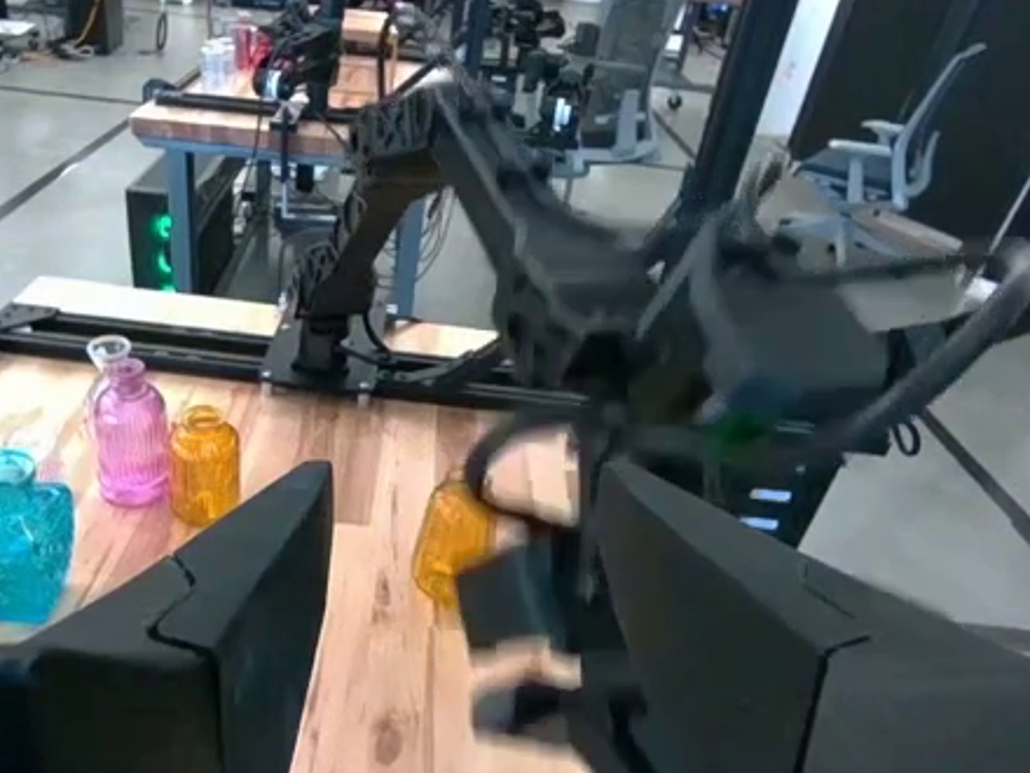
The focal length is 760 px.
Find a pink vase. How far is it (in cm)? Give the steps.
Position in the image: (129, 418)
Endpoints: (126, 359), (133, 504)
Span in the image = sqrt((133 - 126)^2 + (504 - 359)^2) = 145 px
Physical span: about 12.8 cm
Distance from the camera = focal length * physical span / span in the image = 760 * 12.8 / 145 = 67.1 cm
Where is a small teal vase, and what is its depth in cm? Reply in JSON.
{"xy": [10, 535], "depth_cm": 50.3}
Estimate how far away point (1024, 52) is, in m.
3.250
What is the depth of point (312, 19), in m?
1.746
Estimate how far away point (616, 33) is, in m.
3.010
